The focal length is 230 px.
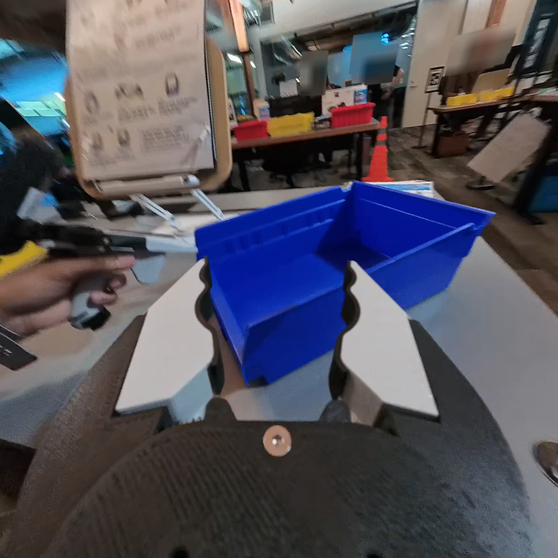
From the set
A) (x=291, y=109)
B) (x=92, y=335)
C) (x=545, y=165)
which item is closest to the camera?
(x=92, y=335)

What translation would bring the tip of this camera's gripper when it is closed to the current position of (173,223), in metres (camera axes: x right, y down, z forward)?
(-0.277, -0.130, 0.462)

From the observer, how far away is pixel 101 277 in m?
0.262

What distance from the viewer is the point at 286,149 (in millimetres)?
1814

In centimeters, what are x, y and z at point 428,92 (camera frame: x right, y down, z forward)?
(241.6, -300.7, 377.5)

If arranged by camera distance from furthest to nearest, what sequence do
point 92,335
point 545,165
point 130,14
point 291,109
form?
1. point 291,109
2. point 545,165
3. point 130,14
4. point 92,335

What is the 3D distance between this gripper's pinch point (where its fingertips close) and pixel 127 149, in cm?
45.8

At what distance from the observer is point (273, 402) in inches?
8.59

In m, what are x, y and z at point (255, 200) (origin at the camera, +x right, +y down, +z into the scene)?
(-0.073, -0.242, 0.723)

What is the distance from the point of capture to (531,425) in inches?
7.05

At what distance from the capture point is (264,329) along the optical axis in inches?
6.87

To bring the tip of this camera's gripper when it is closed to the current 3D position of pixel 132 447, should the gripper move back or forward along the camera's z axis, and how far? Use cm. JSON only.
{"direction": "back", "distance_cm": 10.1}

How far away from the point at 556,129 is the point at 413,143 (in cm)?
357.5

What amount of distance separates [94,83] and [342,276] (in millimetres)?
567

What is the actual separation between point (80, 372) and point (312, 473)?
34.1cm

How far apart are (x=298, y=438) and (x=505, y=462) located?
0.045 m

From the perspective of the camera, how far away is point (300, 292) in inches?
13.42

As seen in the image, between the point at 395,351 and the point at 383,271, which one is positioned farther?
the point at 383,271

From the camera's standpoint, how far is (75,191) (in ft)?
2.628

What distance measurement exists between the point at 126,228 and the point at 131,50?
0.407 metres

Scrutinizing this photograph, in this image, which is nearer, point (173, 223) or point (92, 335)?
point (92, 335)

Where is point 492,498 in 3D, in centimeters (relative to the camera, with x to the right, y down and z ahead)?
(4.1, 4.2, 4.5)

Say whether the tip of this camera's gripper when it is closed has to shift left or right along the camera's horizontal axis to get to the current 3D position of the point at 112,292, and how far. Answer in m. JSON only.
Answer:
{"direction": "left", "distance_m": 0.195}

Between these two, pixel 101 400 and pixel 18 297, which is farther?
pixel 18 297

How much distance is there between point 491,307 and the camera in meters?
0.274

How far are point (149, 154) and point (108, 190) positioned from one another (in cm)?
11.1

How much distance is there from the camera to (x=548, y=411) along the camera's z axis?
18.5cm
